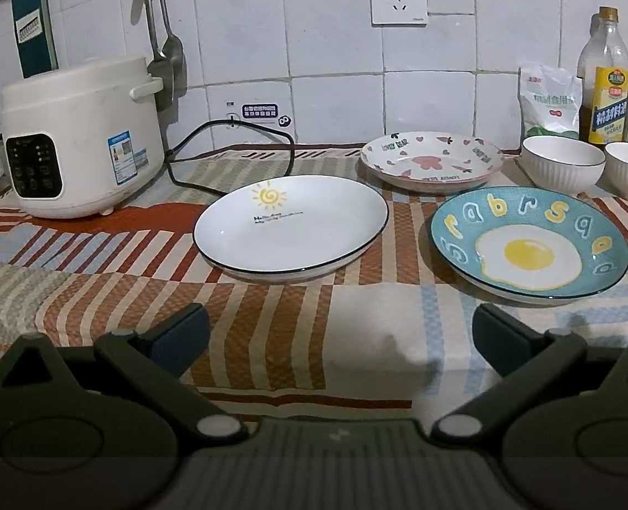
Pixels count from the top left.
| 3D distance between the point at [414, 102] and the point at [190, 242] | 41.8 cm. |
| dist the point at [256, 276] to the point at [491, 137] | 49.5 cm. |
| the point at [282, 81] range from camera | 63.4 cm. |
